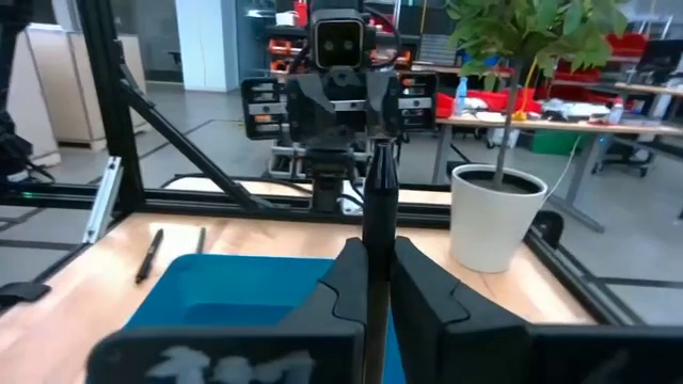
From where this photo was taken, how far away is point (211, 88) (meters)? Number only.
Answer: 5.26
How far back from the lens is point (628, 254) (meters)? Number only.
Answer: 2.26
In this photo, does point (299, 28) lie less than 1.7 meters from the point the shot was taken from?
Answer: no
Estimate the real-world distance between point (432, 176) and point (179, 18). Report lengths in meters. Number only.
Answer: 4.26
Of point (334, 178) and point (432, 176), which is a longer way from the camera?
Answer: point (432, 176)
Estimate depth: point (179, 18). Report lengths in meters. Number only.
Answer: 4.84
